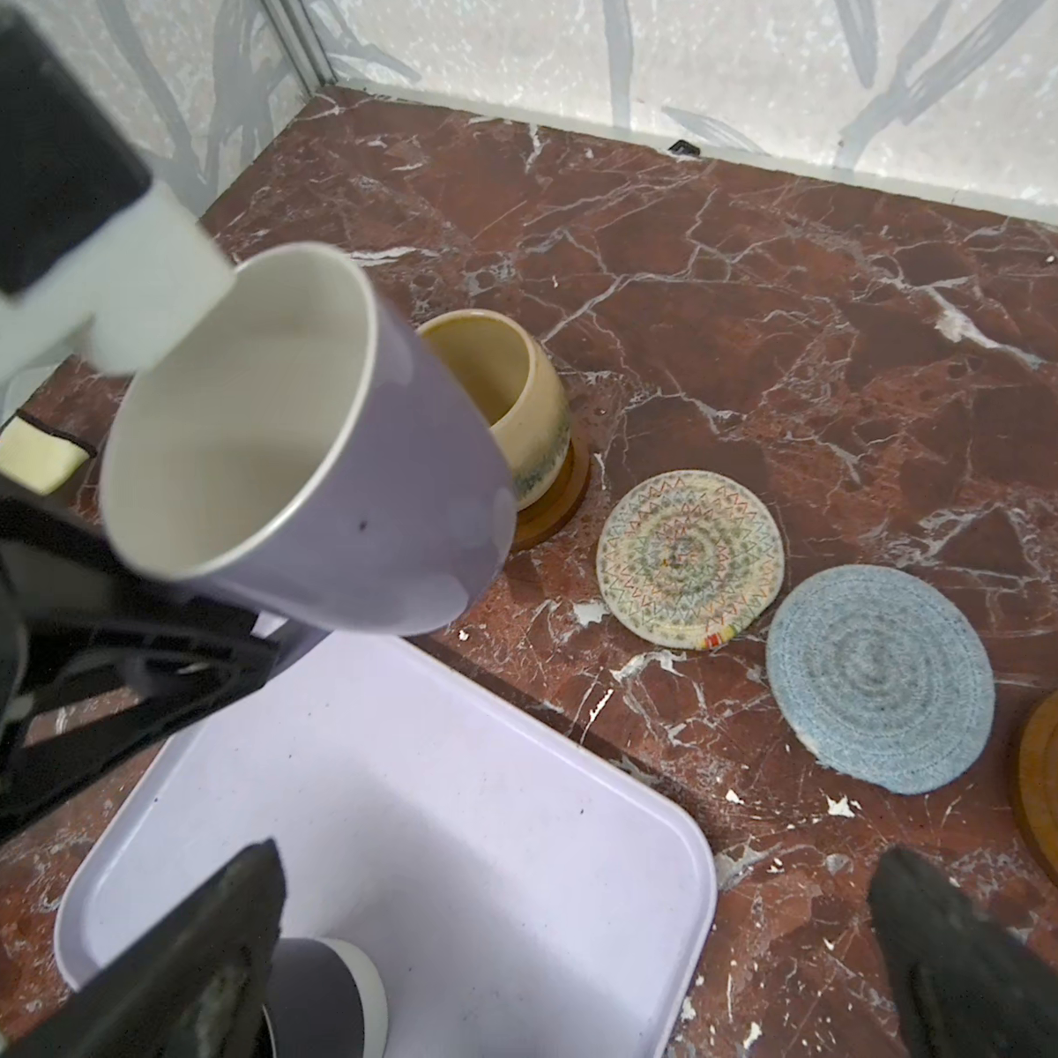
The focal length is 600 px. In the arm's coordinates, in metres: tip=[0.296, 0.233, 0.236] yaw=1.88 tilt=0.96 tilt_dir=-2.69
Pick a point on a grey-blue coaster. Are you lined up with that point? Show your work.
Grey-blue coaster: at (875, 651)
Where the gripper would land, going straight down: (661, 874)
Error right in the picture ≈ 0.116 m
Error up in the picture ≈ 0.096 m
Picture right, in the arm's axes = (cos(yaw), sin(yaw)) = (cos(1.88), sin(1.88)) = (-0.304, 0.953)
Picture up, in the arm's axes = (-sin(yaw), cos(yaw)) = (-0.953, -0.304)
Move = error right × picture right + error up × picture up = 0.116 × (-0.304, 0.953) + 0.096 × (-0.953, -0.304) = (-0.127, 0.081) m
Goal = tip + move = (0.296, 0.233) + (-0.127, 0.081) = (0.169, 0.314) m
Distance to move = √((-0.127)² + 0.081²) = 0.151 m
Lined up (within 0.02 m)? 0.151 ≥ 0.02, so no
